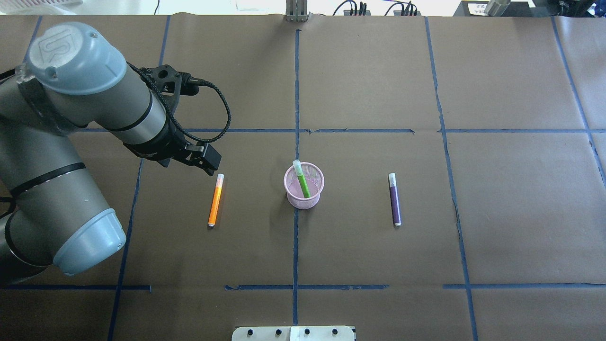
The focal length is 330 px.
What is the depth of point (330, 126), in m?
0.901
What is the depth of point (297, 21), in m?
1.019
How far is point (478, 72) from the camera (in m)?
0.972
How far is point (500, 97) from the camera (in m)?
0.936
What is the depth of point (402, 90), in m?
0.944
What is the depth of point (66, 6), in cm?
116.9
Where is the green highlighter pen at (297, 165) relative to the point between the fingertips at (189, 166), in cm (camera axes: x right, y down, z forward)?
20.1, -0.5, 13.1
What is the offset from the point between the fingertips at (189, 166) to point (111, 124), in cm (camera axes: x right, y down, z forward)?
-1.3, -4.7, -22.8
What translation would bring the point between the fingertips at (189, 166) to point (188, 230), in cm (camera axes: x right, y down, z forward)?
-6.2, 15.3, 17.2
